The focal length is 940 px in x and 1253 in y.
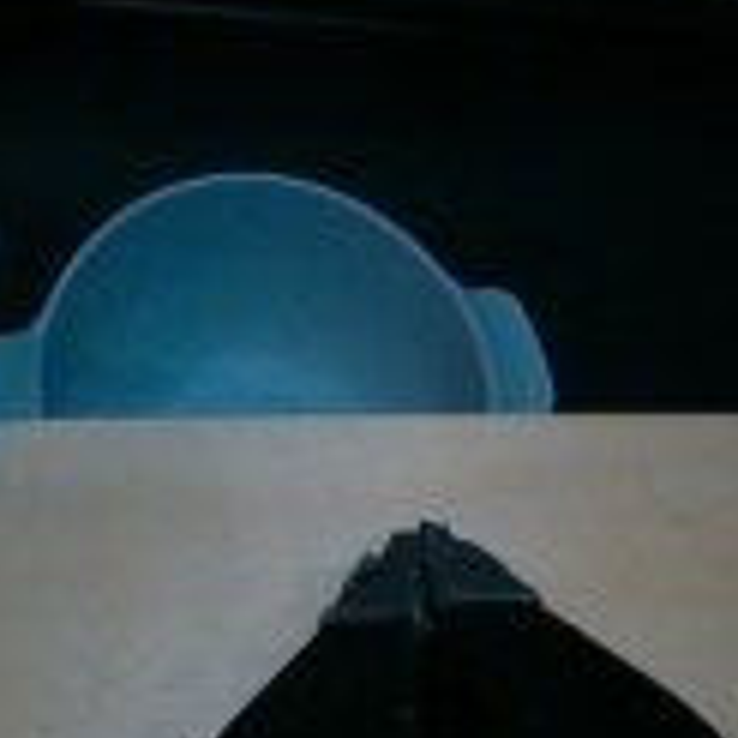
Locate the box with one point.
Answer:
(141, 621)

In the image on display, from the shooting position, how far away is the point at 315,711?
9.2 cm

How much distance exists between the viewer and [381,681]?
0.325ft

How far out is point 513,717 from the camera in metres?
0.091

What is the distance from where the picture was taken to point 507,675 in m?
0.098

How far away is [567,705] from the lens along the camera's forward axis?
0.300 feet
